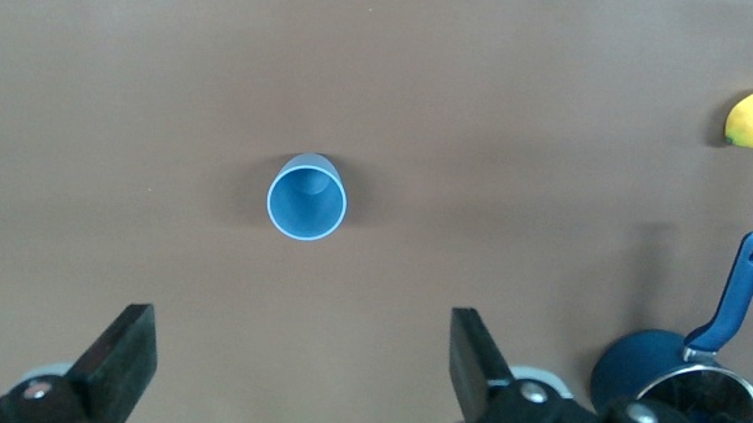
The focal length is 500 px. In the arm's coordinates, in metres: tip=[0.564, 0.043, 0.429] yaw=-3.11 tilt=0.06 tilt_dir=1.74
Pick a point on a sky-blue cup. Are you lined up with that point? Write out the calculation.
Sky-blue cup: at (307, 196)
Where the gripper would land: (324, 124)
Error right in the picture ≈ -0.023 m
Error up in the picture ≈ -0.085 m
Picture right, in the arm's axes = (cos(yaw), sin(yaw)) = (cos(-3.11), sin(-3.11)) = (-1.000, -0.032)
Picture up, in the arm's axes = (-sin(yaw), cos(yaw)) = (0.032, -1.000)
Move = error right × picture right + error up × picture up = -0.023 × (-1.000, -0.032) + (-0.085) × (0.032, -1.000) = (0.020, 0.086) m
New position = tip + move = (0.564, 0.043) + (0.020, 0.086) = (0.584, 0.129) m
Distance to move = √(0.020² + 0.086²) = 0.088 m
Lined up (within 0.02 m)? 0.088 ≥ 0.02, so no
